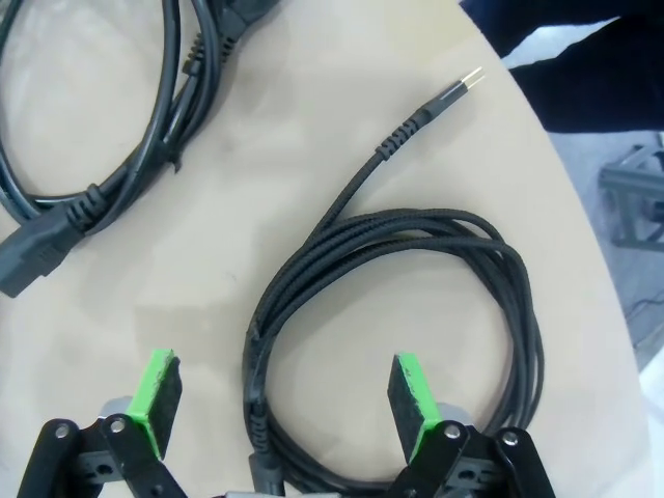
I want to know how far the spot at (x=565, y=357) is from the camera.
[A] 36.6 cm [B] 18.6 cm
B
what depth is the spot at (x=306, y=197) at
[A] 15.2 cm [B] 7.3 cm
A
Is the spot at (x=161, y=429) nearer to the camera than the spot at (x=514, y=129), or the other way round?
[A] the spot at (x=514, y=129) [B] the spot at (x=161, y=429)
B
